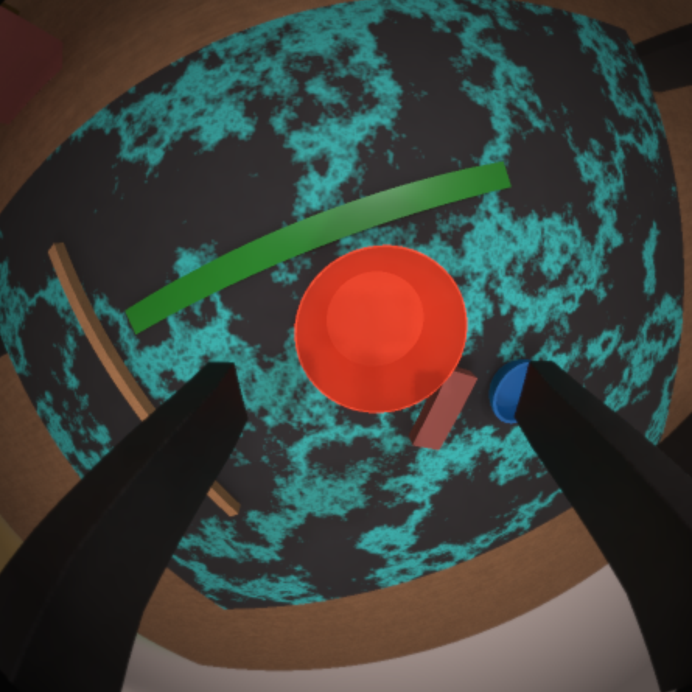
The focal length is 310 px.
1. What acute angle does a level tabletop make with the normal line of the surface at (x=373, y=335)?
around 90°
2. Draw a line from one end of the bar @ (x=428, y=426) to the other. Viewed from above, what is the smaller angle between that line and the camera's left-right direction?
around 71°
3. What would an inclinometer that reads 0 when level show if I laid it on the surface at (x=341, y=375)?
around 61°
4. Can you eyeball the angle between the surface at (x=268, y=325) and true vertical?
around 90°
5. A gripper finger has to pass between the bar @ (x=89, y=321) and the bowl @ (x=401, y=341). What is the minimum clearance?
around 13.3 cm
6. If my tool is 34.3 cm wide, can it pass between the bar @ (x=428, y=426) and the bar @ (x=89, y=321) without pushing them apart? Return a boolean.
false
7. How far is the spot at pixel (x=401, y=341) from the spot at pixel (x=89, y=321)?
around 22.0 cm
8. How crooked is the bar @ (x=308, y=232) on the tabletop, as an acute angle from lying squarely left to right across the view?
around 21°
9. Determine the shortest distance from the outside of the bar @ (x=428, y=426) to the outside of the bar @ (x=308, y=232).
around 10.0 cm
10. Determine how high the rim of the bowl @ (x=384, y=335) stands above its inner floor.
around 3.0 cm
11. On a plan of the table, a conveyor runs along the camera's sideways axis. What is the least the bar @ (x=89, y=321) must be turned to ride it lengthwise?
around 62°
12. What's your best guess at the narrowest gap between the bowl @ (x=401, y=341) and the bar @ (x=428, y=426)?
around 2.1 cm
